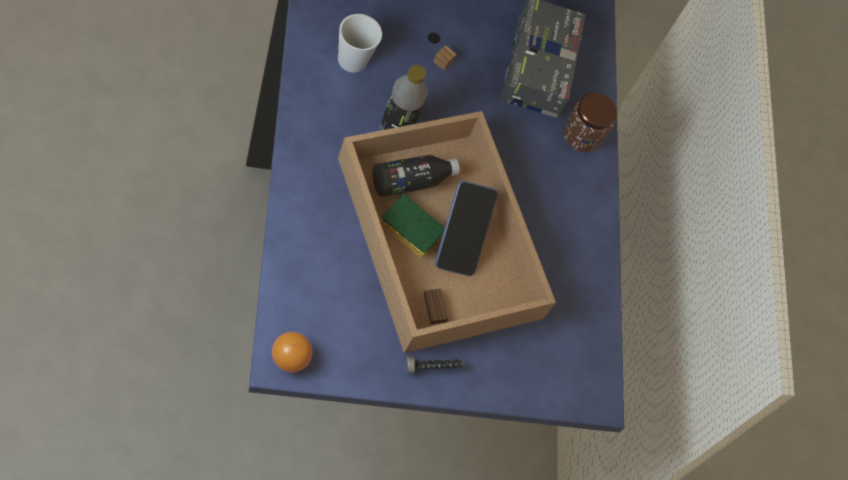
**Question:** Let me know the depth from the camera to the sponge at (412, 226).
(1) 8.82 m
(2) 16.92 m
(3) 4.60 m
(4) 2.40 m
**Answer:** 4

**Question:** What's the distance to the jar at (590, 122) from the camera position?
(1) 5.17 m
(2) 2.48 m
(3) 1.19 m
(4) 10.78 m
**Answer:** 2

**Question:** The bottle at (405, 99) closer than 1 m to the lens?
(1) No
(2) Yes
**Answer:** 1

